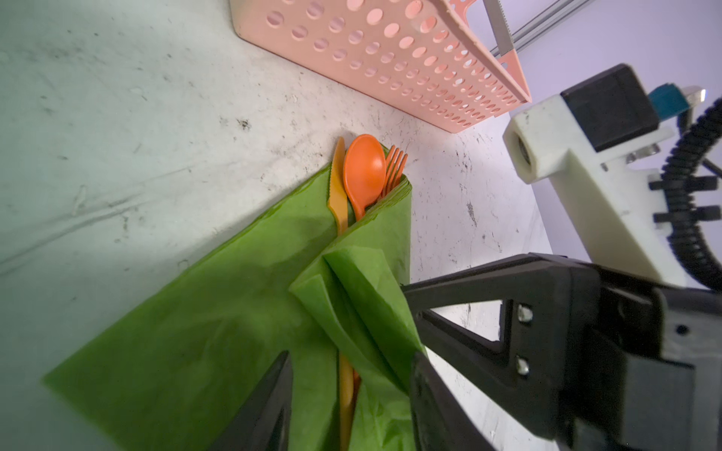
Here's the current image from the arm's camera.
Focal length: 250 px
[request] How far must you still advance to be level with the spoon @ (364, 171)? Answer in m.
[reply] 0.102 m from the fingertips.
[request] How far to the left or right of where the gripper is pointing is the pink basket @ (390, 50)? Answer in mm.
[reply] Probably 26 mm to the right.
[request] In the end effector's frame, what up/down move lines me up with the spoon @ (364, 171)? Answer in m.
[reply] You'd move 0.041 m up.
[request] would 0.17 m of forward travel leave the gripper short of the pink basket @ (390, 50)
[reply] no
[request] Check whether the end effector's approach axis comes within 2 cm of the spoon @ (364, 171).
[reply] no
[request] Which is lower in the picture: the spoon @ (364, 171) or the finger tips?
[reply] In the picture, the finger tips appear lower than the spoon @ (364, 171).
